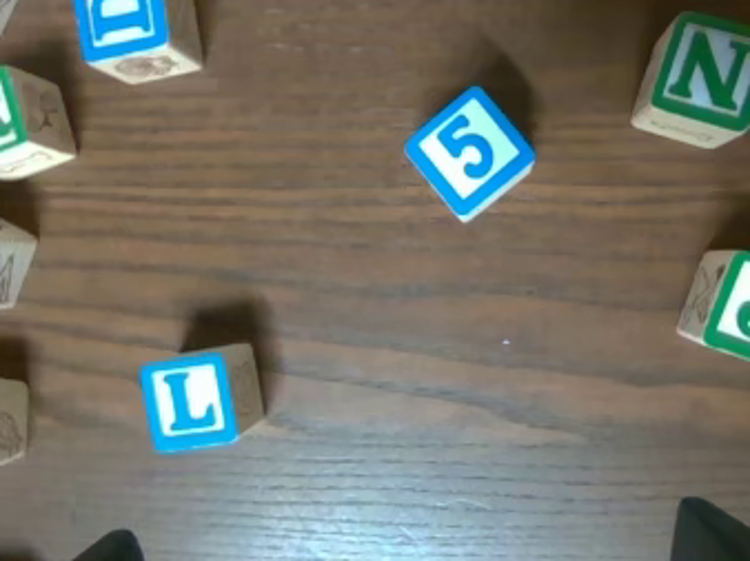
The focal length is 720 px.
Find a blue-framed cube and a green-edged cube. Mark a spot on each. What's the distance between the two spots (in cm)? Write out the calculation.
Blue-framed cube: at (471, 154), depth ≈ 22.0 cm
Green-edged cube: at (3, 116), depth ≈ 24.1 cm
Difference across the image ≈ 15.6 cm
Depth difference = 24.1 - 22.0 = 2.1 cm
Distance = sqrt(difference across the image^2 + depth difference^2) = sqrt(15.6^2 + 2.1^2) = 15.7 cm
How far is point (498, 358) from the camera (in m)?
0.254
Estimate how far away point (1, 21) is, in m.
0.267
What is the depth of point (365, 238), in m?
0.257
